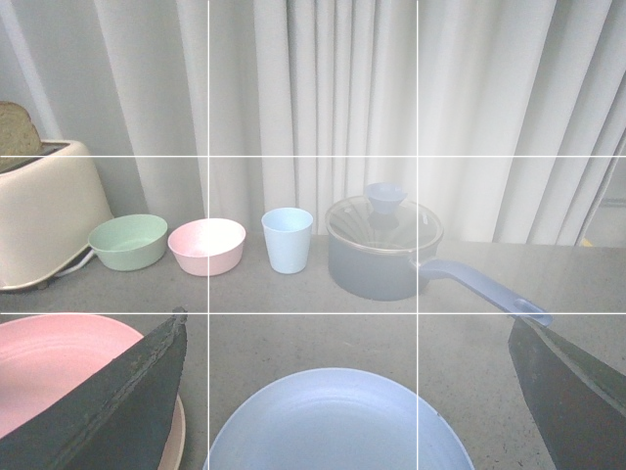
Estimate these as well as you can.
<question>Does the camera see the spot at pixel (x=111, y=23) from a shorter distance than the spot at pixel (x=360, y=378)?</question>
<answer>No.</answer>
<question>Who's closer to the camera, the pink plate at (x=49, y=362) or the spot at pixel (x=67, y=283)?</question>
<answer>The pink plate at (x=49, y=362), it seems.</answer>
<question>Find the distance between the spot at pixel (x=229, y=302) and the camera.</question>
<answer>Approximately 0.526m.</answer>
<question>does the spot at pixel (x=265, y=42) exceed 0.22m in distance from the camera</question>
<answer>Yes.</answer>
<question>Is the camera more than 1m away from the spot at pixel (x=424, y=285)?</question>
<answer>No.</answer>
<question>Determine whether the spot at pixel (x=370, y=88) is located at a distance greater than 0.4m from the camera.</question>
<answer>Yes.</answer>
